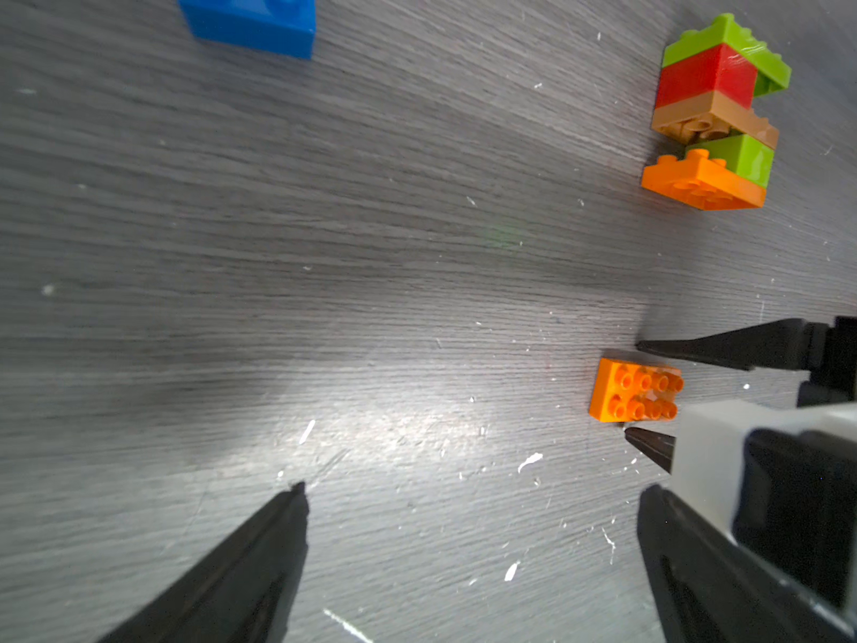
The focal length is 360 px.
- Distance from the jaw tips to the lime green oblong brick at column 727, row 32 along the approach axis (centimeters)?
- 13.7 cm.
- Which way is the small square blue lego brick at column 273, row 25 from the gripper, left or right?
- Left.
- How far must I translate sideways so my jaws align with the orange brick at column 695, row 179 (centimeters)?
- Right: 11.2 cm.
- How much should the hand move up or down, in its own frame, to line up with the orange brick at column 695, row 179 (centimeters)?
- Up: 6.2 cm.
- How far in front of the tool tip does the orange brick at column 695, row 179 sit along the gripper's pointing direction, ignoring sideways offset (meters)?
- 0.123 m.
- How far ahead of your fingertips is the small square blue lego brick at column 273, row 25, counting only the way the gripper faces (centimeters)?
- 5.7 cm.
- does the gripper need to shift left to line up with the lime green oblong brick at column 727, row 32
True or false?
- False.
